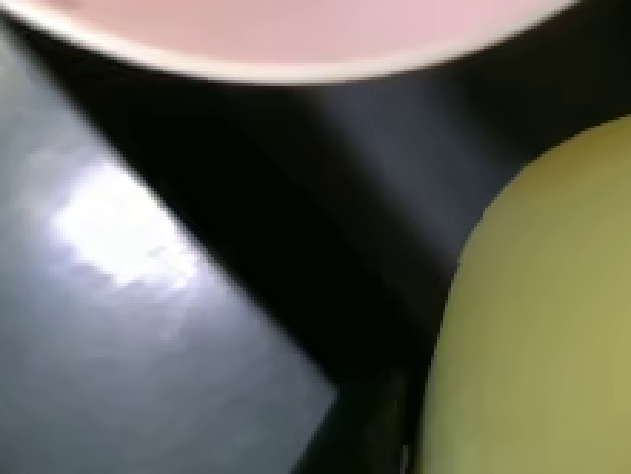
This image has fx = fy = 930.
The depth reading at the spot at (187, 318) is 7 inches.
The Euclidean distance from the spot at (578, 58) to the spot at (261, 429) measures 4 inches.
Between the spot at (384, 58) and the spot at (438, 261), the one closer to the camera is the spot at (384, 58).
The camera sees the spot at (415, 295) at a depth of 7 inches.
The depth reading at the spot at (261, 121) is 6 inches.
